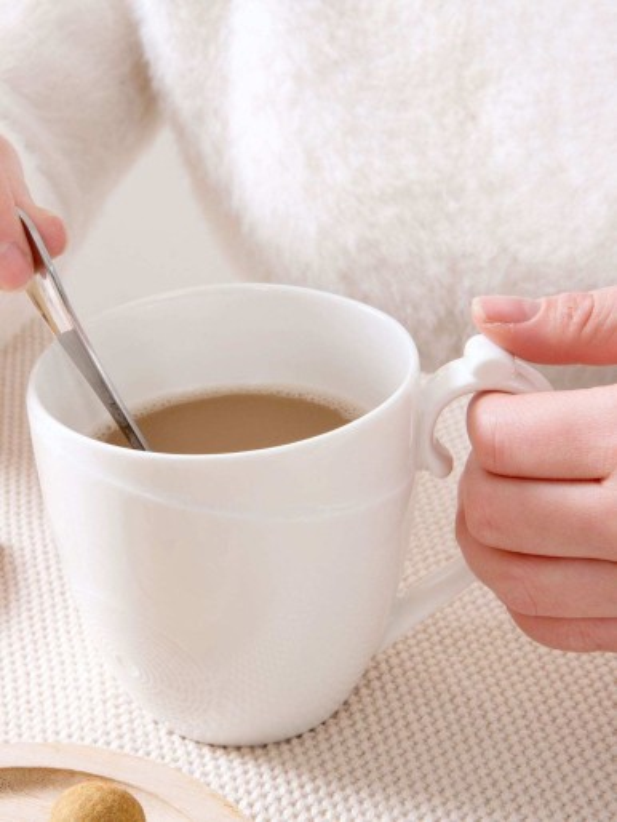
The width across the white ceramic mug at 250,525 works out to 10.3 cm.
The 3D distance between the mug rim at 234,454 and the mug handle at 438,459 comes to 6.3 cm.
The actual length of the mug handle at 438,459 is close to 7.5 cm.
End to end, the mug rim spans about 8.8 cm.
